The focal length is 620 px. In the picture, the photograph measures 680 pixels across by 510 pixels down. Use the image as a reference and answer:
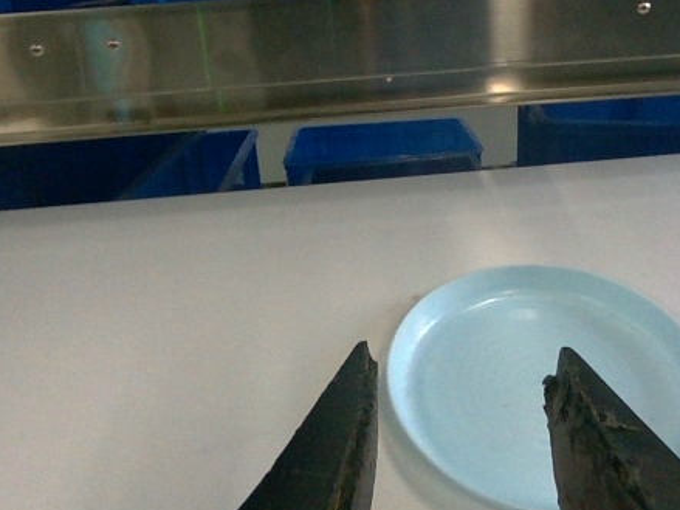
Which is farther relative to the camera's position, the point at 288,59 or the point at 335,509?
the point at 288,59

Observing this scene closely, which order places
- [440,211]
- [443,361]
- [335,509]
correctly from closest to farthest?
1. [335,509]
2. [443,361]
3. [440,211]

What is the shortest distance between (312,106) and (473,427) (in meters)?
0.27

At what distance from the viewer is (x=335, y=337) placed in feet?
1.43

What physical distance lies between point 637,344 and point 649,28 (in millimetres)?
245

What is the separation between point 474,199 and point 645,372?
241 millimetres

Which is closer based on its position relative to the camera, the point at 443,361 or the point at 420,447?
the point at 420,447

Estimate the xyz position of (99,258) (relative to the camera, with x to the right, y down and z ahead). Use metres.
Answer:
(-0.197, 0.002, 0.539)

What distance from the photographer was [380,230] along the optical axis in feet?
1.76

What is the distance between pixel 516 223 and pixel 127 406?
0.33 m

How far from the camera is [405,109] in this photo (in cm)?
48.6

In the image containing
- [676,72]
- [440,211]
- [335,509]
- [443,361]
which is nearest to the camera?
[335,509]

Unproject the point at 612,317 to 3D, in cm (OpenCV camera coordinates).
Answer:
(18.3, 4.2, 40.2)

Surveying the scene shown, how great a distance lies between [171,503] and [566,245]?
0.34 metres

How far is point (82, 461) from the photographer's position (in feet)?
1.22

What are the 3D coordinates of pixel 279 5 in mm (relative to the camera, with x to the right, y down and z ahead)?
(-43, -179, 444)

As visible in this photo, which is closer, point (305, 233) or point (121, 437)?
point (121, 437)

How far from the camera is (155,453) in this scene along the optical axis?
37.1 centimetres

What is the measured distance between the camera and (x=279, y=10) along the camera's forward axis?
0.45 m

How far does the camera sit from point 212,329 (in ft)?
1.49

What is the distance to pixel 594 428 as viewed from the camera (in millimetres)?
76

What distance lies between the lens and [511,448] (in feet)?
1.09

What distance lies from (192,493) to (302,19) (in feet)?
1.05
